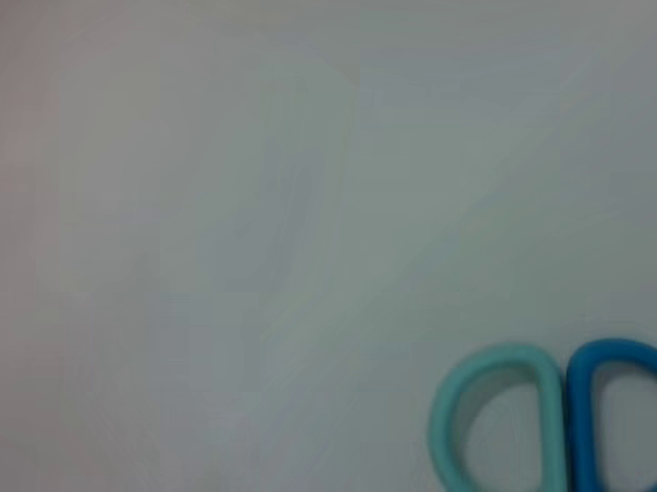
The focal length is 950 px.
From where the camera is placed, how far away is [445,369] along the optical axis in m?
0.20

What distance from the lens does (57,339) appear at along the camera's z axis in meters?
0.20

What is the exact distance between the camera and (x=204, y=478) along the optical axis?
198 millimetres

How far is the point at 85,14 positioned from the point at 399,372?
103 millimetres

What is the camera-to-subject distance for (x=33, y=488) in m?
0.20

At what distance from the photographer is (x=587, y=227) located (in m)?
0.20

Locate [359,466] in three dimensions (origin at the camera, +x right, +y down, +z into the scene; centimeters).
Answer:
(0.6, 4.5, 19.5)

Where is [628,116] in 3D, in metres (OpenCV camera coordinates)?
(0.062, -0.027, 0.196)

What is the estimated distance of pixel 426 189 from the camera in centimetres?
19.9

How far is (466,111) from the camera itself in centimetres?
20.0

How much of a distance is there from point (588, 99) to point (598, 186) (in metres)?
0.02

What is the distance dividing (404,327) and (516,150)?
1.72 inches

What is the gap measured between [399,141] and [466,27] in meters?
0.03

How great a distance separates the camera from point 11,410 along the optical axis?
204mm

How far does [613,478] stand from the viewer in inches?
7.41

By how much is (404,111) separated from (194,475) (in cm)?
8.8

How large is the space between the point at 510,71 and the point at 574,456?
0.08 m

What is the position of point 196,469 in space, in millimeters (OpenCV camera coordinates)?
(-28, 47, 199)
